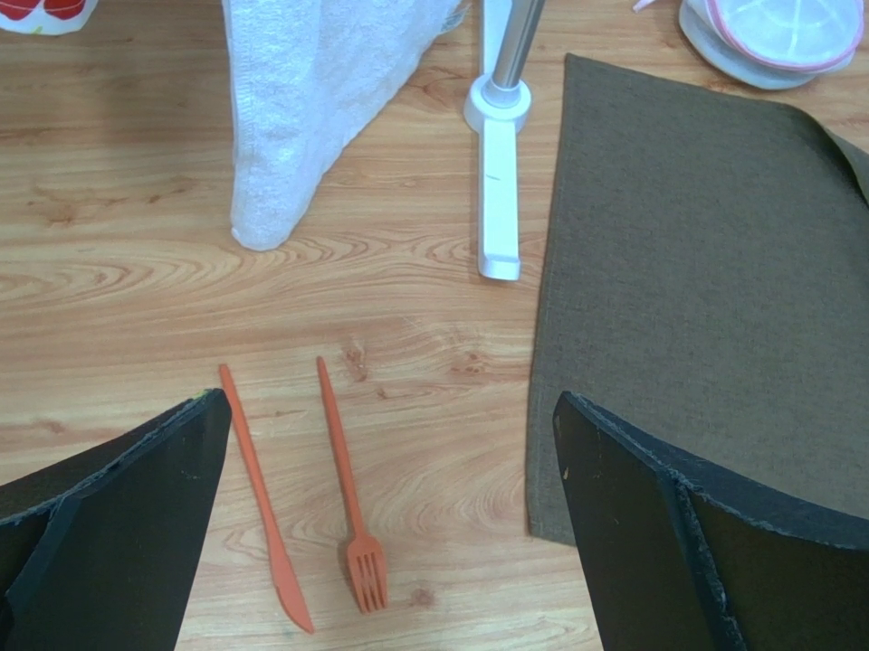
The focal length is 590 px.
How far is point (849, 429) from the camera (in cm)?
48.4
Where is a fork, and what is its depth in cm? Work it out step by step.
Location: (363, 552)
Opposite edges: (317, 358), (377, 609)
Size in pixels = √((377 − 317)² + (609 − 358)²) = 258 px
Actual size ≈ 17.7 cm
Distance = focal length × actual size ÷ size in pixels = 590 × 17.7 ÷ 258 = 40.5 cm
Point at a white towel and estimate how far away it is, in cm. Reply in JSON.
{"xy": [367, 33], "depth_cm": 39.4}
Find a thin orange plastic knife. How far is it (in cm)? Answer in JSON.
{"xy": [287, 584], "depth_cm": 37.7}
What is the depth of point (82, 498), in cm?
8.1
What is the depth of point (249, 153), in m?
0.330
